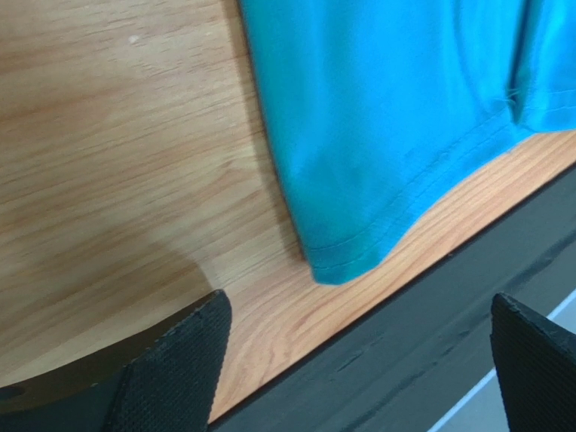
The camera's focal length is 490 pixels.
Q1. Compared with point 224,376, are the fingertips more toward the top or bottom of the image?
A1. The fingertips are nearer the top of the image than point 224,376.

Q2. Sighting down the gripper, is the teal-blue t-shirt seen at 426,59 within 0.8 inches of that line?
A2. no

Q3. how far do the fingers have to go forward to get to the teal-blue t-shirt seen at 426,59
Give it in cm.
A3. Estimated 7.8 centimetres.

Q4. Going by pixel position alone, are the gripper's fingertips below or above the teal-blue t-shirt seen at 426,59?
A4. The gripper's fingertips appear below the teal-blue t-shirt seen at 426,59 in the photo.

